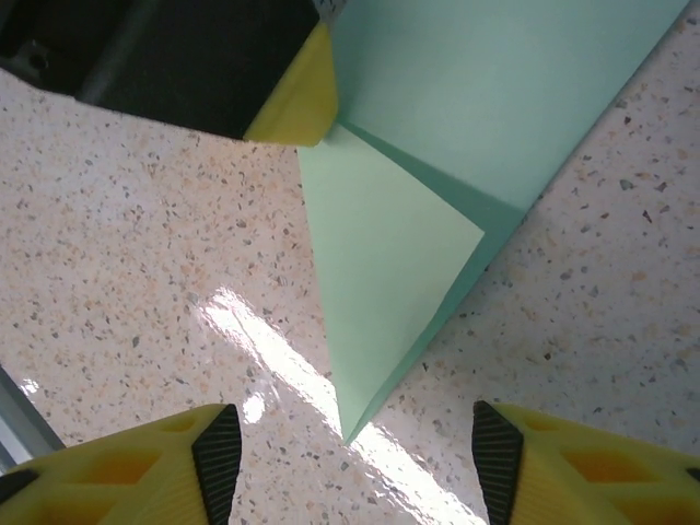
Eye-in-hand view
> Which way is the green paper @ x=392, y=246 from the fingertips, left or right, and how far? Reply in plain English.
About 13 mm right.
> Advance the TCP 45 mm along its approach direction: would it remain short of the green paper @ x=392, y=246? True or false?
True
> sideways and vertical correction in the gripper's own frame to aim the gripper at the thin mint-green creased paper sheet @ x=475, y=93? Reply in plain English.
It's 43 mm right and 60 mm up.
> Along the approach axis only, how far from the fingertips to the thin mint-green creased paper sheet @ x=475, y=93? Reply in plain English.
I'd say 97 mm.
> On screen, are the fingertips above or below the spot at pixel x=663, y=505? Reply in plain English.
The fingertips appear above the spot at pixel x=663, y=505 in the camera image.
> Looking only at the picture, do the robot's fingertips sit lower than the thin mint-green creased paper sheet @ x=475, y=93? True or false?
True.
